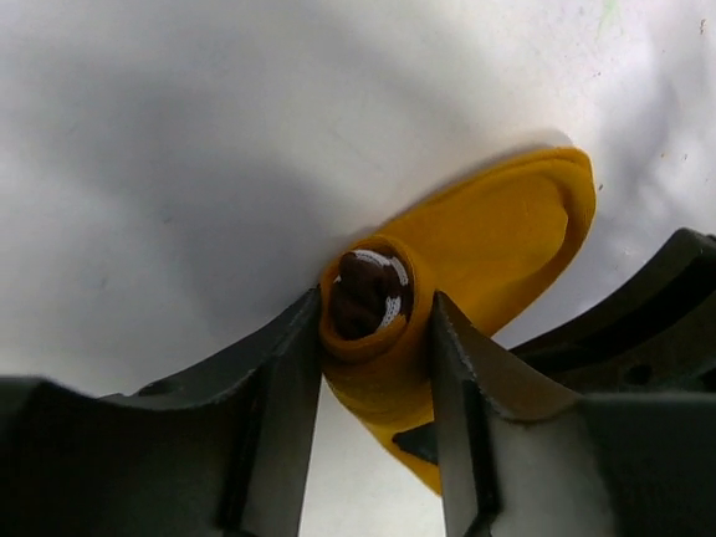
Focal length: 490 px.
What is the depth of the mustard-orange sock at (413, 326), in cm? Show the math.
Actual size ≈ 10.0 cm
Edges: (360, 420), (509, 158)
Apparent size = √((509 - 360)² + (420 - 158)²) = 301 px
Distance from the camera = focal length × actual size / apparent size = 490 × 10.0 / 301 = 16.3 cm
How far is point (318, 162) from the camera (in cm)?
13.1
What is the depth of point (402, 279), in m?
0.14
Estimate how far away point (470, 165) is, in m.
0.16
